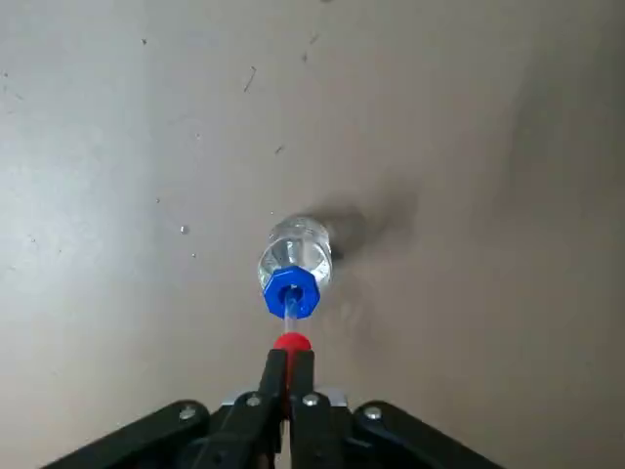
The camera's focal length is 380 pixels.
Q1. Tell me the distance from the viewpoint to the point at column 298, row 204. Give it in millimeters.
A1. 334 millimeters.

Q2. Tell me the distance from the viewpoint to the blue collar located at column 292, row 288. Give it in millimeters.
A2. 247 millimeters.

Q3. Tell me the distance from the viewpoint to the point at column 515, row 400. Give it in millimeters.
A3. 401 millimeters.

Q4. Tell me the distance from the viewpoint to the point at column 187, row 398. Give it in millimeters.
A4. 397 millimeters.

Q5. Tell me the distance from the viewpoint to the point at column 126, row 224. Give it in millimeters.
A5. 338 millimeters.

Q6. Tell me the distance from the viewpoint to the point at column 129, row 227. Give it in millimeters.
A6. 339 millimeters.

